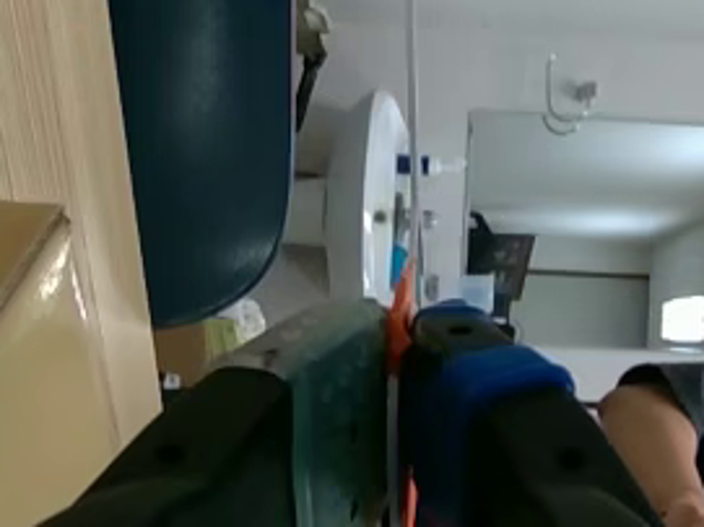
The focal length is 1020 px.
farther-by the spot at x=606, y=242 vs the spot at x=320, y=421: 9.5 feet
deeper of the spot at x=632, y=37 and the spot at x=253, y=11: The spot at x=632, y=37
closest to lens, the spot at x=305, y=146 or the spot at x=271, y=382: The spot at x=271, y=382
